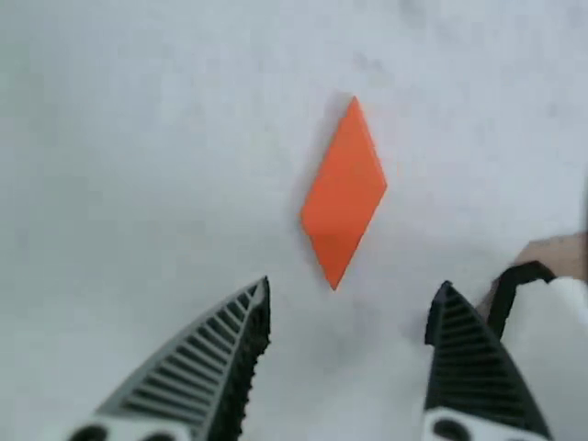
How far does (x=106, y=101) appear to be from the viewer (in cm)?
16.3

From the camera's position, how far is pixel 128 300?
196mm

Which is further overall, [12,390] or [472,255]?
[12,390]

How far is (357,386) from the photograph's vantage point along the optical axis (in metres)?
0.192

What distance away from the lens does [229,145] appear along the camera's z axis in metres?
0.160

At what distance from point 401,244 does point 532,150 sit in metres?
0.056

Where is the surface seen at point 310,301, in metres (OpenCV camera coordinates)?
(0.007, 0.035, 0.180)

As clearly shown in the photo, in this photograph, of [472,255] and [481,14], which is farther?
[472,255]

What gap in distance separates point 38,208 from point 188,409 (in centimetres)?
14.7

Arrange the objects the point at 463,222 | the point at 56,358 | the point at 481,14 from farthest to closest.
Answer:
1. the point at 56,358
2. the point at 463,222
3. the point at 481,14

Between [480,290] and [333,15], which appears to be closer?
[333,15]

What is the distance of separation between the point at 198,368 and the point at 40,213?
0.455 ft

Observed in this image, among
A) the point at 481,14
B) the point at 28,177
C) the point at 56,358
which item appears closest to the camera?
the point at 481,14

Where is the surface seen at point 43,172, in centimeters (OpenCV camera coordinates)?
(-10.8, -2.1, 17.9)

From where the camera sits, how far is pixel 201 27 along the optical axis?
0.482 ft

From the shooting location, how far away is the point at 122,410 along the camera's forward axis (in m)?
0.081

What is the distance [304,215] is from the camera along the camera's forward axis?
0.534ft

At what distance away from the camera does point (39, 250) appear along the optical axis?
194 millimetres

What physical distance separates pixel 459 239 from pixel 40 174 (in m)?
0.175

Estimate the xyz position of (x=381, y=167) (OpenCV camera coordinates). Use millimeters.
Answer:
(32, -20, 153)

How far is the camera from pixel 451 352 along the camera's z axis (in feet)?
0.314

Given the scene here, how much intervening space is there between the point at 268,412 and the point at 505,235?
5.44 inches

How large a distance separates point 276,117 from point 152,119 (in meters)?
0.049
